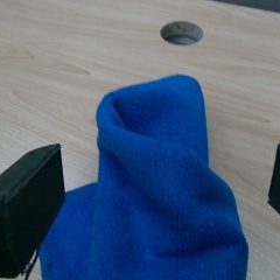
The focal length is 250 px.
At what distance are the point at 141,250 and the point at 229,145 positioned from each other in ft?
0.378

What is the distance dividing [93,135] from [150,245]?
0.114 m

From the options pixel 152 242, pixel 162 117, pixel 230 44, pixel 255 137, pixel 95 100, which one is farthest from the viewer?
pixel 230 44

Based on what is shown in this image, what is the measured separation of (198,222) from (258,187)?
0.084m

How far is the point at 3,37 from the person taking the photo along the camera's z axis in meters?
0.305

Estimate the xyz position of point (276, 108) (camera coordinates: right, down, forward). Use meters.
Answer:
(0.121, -0.027, 0.221)

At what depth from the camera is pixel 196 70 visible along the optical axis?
255 mm

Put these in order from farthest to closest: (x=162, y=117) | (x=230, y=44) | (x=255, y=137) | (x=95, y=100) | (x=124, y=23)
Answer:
1. (x=124, y=23)
2. (x=230, y=44)
3. (x=95, y=100)
4. (x=255, y=137)
5. (x=162, y=117)

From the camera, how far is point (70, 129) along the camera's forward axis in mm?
219

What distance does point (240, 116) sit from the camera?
219 millimetres

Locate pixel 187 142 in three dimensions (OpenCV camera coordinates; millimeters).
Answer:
(29, 2, 156)

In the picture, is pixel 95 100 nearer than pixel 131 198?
No

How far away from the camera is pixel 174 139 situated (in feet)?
0.514

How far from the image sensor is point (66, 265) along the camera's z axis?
0.155 metres

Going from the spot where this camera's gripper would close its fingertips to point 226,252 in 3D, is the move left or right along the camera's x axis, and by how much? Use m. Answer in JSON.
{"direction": "right", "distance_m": 0.031}

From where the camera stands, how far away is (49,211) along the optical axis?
8.7 centimetres

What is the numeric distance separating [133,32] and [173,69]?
8.1cm

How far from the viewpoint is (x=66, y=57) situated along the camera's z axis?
27.7 cm

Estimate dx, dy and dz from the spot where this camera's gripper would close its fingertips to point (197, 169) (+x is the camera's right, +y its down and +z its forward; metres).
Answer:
(0.016, 0.008, 0.008)

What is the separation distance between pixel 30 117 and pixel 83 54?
9.6 cm

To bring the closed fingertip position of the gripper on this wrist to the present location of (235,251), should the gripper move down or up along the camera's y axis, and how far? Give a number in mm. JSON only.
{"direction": "down", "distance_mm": 48}

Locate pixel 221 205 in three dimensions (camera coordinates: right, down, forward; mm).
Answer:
(41, 33, 127)

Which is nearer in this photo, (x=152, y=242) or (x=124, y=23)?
(x=152, y=242)

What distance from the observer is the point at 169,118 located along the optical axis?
16.4cm

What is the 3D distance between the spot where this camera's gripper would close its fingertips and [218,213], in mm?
43

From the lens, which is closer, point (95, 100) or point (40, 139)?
point (40, 139)

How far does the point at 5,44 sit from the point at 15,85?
0.077 meters
